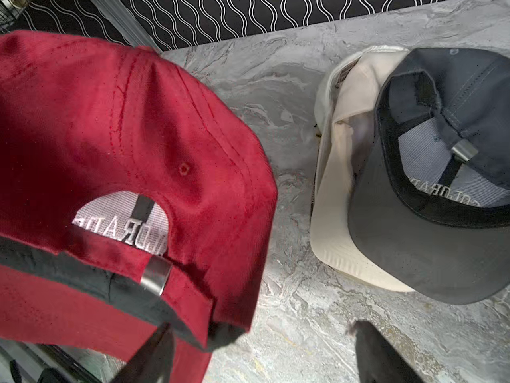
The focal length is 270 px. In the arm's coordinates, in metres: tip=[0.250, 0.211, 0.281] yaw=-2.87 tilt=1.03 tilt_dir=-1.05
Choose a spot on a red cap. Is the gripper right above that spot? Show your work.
Red cap: at (40, 122)
Going straight down, the gripper lands at: (357, 345)
Gap right in the image ~ -0.124 m
Gap up in the image ~ 0.101 m
Image right, in the arm's axes = (cos(yaw), sin(yaw)) = (cos(-2.87), sin(-2.87)) = (-0.963, -0.268)
Image up, in the arm's axes = (-sin(yaw), cos(yaw)) = (0.268, -0.963)
Move = gap right * image right + gap up * image up = -0.124 * (-0.963, -0.268) + 0.101 * (0.268, -0.963) = (0.146, -0.064) m
Target = tip + move = (0.250, 0.211) + (0.146, -0.064) = (0.396, 0.147) m
Distance to move = sqrt(0.146**2 + (-0.064)**2) = 0.159 m
Lined up (within 0.02 m)? 0.159 >= 0.02, so no
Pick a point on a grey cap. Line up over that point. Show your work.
Grey cap: at (479, 172)
Going straight down, the gripper lands at: (357, 345)
Gap right in the image ~ 0.156 m
Gap up in the image ~ 0.151 m
Image right, in the arm's axes = (cos(yaw), sin(yaw)) = (cos(-2.87), sin(-2.87)) = (-0.963, -0.268)
Image up, in the arm's axes = (-sin(yaw), cos(yaw)) = (0.268, -0.963)
Move = gap right * image right + gap up * image up = 0.156 * (-0.963, -0.268) + 0.151 * (0.268, -0.963) = (-0.110, -0.187) m
Target = tip + move = (0.250, 0.211) + (-0.110, -0.187) = (0.140, 0.024) m
Distance to move = sqrt((-0.110)**2 + (-0.187)**2) = 0.217 m
Lined up already (within 0.02 m)? 0.217 >= 0.02, so no
